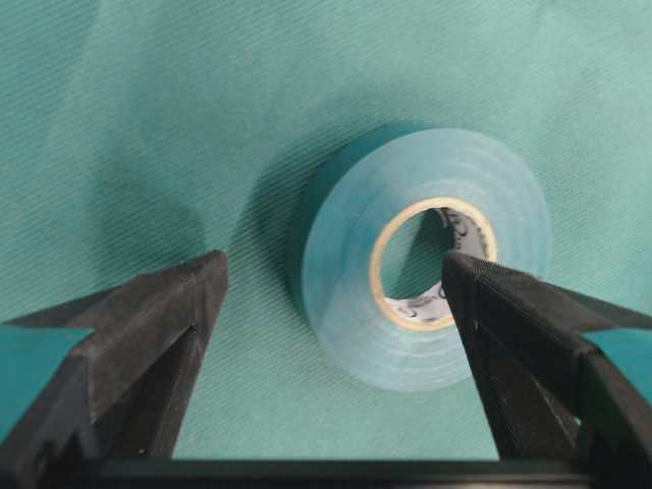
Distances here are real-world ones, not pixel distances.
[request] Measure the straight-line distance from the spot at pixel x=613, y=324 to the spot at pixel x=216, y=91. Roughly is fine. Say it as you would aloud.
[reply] Eleven centimetres
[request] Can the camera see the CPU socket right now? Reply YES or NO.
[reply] NO
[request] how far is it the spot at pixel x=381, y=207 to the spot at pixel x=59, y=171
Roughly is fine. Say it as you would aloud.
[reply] Eight centimetres
